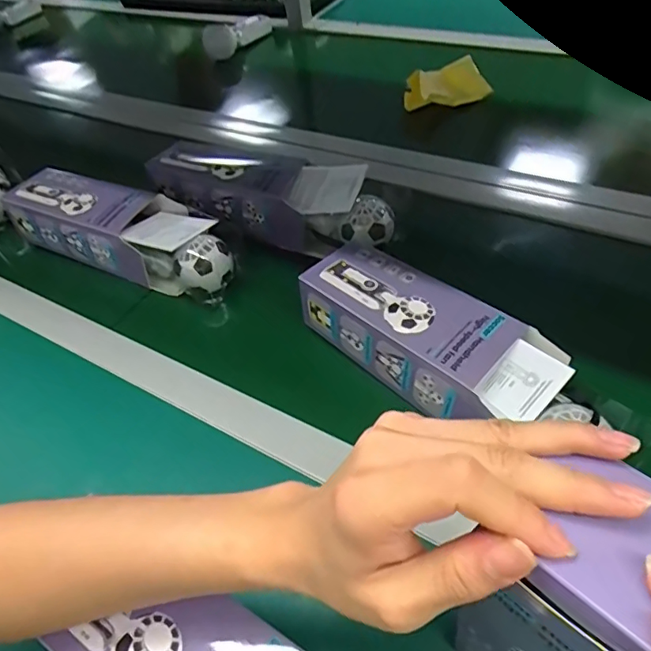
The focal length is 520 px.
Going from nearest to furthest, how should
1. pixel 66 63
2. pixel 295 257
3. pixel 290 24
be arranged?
pixel 295 257 → pixel 290 24 → pixel 66 63

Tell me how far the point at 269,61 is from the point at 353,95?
0.23m

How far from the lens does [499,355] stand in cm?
41.4

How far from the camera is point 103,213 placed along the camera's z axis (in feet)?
1.98

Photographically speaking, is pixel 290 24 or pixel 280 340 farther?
pixel 290 24

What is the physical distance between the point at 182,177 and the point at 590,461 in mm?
581

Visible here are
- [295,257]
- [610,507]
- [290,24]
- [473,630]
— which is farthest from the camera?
[290,24]

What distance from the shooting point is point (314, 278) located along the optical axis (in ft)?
1.60

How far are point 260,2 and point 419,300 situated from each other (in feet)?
3.27

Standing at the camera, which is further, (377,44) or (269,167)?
(377,44)

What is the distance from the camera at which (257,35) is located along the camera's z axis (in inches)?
40.54

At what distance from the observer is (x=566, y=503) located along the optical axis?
7.17 inches

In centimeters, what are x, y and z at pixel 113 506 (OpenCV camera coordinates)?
(-11.7, 10.0, 28.7)

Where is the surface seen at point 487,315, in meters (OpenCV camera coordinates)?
(0.135, -0.008, 0.435)

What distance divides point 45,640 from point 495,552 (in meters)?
0.27

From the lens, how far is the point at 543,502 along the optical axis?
0.18m

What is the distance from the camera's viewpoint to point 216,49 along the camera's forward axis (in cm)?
97.3

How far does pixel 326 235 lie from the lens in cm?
59.7

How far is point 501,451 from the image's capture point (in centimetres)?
19.1

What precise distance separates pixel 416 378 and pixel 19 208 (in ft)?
1.78

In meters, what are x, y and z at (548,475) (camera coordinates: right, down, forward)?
(0.079, 0.053, 0.185)

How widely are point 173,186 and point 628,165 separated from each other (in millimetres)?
1236

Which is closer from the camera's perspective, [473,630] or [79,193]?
[473,630]
